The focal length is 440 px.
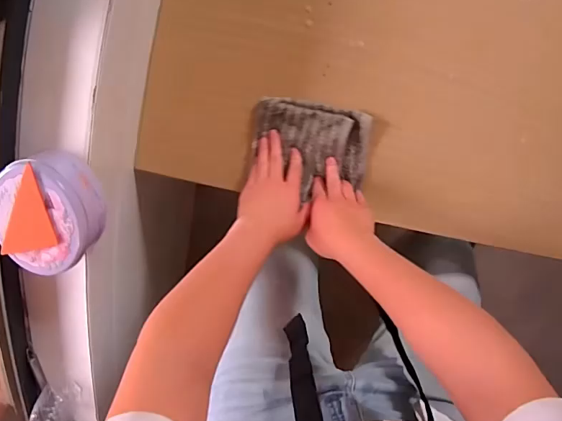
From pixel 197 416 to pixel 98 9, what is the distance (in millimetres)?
410

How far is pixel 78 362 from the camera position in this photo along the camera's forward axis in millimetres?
582

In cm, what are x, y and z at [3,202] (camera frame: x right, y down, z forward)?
(-31.6, -0.5, 43.2)

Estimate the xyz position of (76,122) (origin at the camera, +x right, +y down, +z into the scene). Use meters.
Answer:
(-0.235, -0.098, 0.463)

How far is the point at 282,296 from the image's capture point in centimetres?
61.1

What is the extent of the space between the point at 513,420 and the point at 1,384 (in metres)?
0.791

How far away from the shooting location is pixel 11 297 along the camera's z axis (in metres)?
0.530

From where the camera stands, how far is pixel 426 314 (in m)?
0.366

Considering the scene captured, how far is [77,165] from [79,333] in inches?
10.08

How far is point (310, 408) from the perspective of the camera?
40.5 centimetres

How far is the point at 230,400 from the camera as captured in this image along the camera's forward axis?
48.1cm

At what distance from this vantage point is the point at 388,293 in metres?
0.411

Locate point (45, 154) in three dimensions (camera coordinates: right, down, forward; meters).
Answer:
(-0.277, -0.063, 0.466)

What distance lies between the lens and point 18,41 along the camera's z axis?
1.393 ft

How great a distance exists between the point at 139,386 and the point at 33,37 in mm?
400

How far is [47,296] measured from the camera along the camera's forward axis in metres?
0.556
